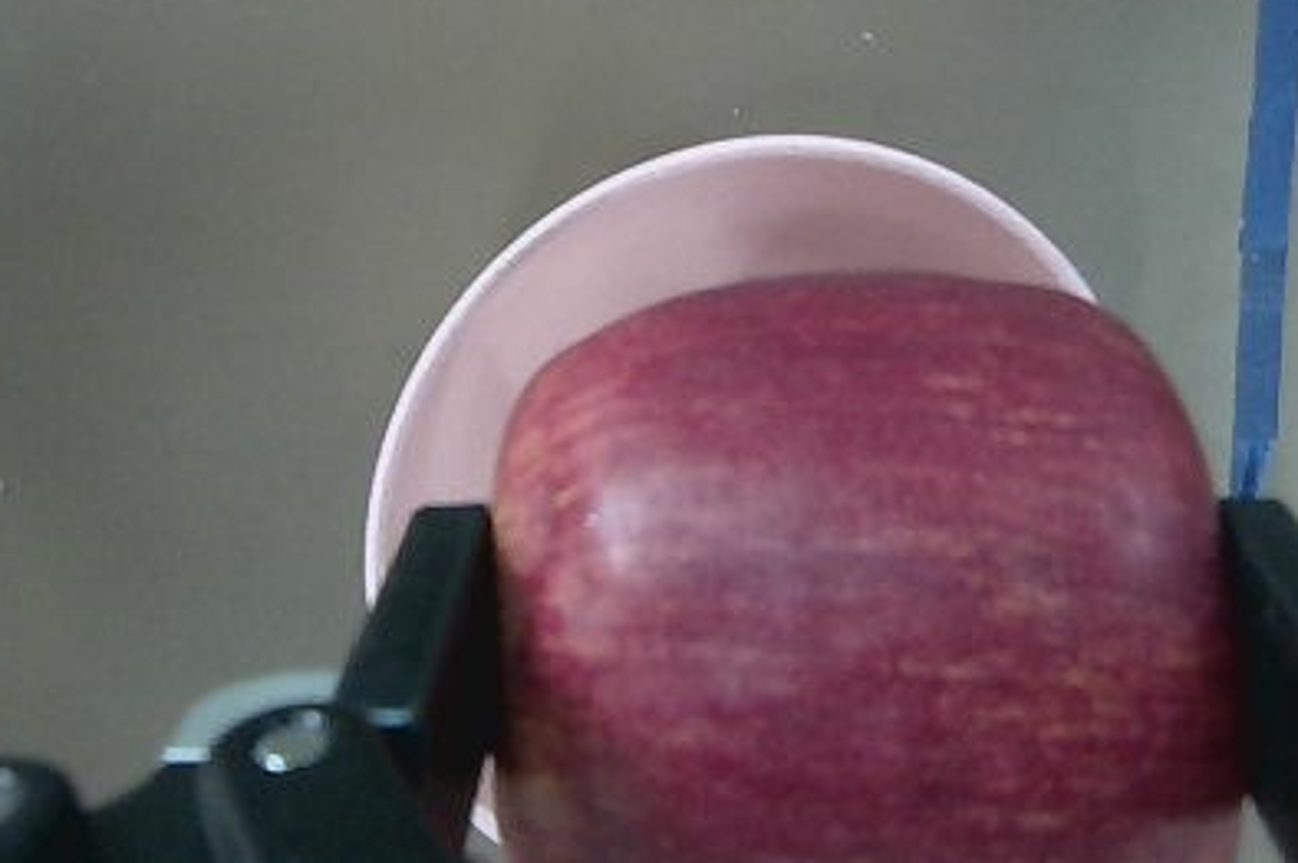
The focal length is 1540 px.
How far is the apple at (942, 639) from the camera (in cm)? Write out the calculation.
True size ≈ 6.6 cm
Opposite edges: (507, 644), (1228, 636)
Apparent size = sqrt((1228 - 507)^2 + (644 - 636)^2) = 721 px
Depth = focal length * true size / apparent size = 1540 * 6.6 / 721 = 14.1 cm
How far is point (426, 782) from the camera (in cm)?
11.8
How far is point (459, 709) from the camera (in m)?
0.129
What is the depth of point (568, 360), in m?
0.161
